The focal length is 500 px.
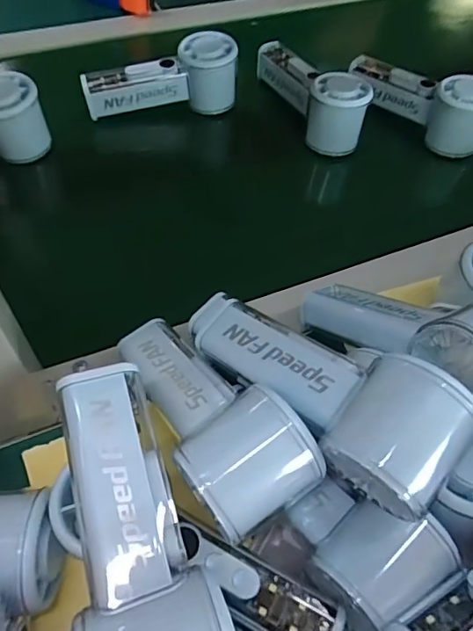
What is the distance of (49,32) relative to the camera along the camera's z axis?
60.2 cm

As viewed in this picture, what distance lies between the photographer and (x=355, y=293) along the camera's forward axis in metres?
0.34

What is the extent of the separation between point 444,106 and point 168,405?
41.3cm

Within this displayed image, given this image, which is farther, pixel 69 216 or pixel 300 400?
pixel 69 216

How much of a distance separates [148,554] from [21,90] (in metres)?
0.40

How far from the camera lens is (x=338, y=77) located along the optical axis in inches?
18.68

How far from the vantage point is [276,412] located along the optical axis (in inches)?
9.34

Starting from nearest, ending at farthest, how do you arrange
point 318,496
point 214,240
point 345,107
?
point 318,496, point 345,107, point 214,240

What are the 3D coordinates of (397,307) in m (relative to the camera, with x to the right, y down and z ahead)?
(0.102, -0.005, 0.316)

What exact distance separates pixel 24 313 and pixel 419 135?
0.46 m

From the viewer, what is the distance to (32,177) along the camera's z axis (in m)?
0.50

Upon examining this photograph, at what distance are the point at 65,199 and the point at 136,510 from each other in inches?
15.79

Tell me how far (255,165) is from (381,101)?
14.9 cm

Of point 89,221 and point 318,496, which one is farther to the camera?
point 89,221

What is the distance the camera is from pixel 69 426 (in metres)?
0.23

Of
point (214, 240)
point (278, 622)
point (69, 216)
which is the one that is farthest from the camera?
point (214, 240)

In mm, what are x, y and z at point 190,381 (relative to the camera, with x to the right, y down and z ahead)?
(-26, 38, 284)

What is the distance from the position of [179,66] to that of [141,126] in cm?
7.8

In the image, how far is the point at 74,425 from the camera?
0.23 meters

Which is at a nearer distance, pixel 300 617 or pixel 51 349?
pixel 300 617

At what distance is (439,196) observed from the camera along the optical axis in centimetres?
54.8

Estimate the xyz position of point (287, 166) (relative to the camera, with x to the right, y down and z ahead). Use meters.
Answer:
(0.059, -0.170, 0.571)

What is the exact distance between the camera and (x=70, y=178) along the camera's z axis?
52.3cm
